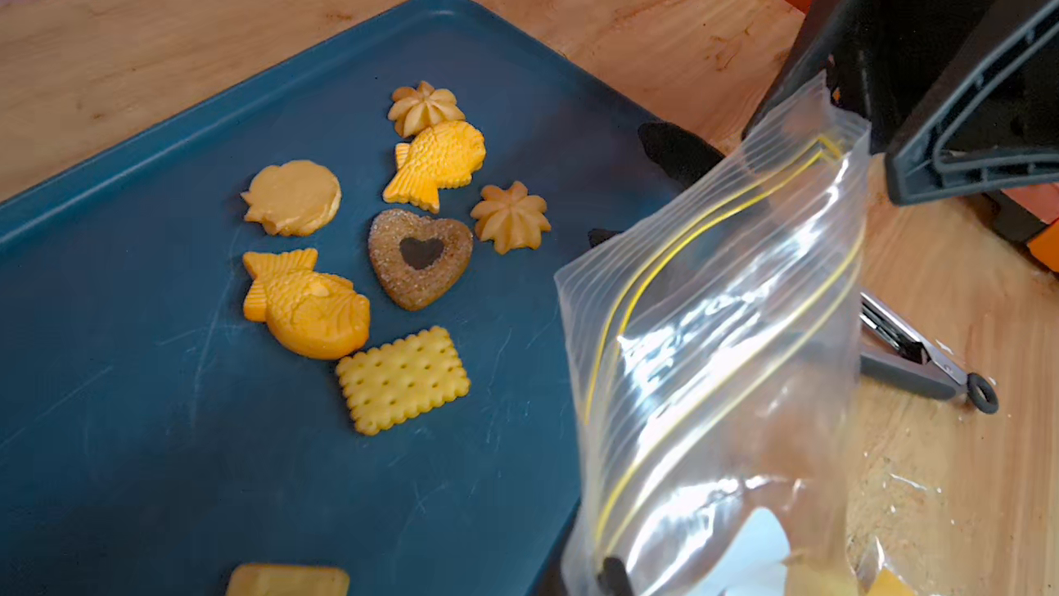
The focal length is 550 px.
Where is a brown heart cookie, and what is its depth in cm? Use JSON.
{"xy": [417, 246], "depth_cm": 26.6}
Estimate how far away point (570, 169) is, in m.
0.34
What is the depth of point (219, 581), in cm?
18.4
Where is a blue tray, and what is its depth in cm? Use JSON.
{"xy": [69, 441], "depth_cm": 19.5}
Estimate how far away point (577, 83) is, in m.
0.39
